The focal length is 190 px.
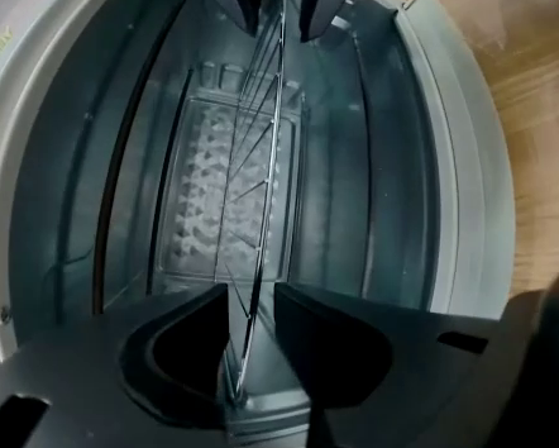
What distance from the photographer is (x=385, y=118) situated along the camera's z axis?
151 millimetres

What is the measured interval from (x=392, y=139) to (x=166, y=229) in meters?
0.295

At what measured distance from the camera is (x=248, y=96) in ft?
0.895

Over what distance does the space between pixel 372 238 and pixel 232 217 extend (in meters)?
0.201

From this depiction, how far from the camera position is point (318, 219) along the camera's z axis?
0.866 feet

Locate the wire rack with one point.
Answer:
(259, 184)

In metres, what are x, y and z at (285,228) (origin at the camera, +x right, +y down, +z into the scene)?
(0.009, 0.008, 0.319)

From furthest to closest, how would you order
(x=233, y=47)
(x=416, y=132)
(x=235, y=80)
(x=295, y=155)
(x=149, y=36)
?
1. (x=295, y=155)
2. (x=235, y=80)
3. (x=233, y=47)
4. (x=416, y=132)
5. (x=149, y=36)

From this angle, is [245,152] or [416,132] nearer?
[416,132]

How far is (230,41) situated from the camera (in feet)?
0.512

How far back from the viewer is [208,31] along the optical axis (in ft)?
0.445

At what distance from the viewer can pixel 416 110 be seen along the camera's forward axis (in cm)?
12.1

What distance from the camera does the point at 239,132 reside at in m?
0.288

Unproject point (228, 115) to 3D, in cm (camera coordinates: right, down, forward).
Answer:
(-8.3, -18.1, 27.9)

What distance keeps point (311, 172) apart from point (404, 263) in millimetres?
185

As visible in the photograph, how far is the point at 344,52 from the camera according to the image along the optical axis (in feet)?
0.544

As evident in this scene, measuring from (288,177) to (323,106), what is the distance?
0.125 meters

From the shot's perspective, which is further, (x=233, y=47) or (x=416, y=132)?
(x=233, y=47)
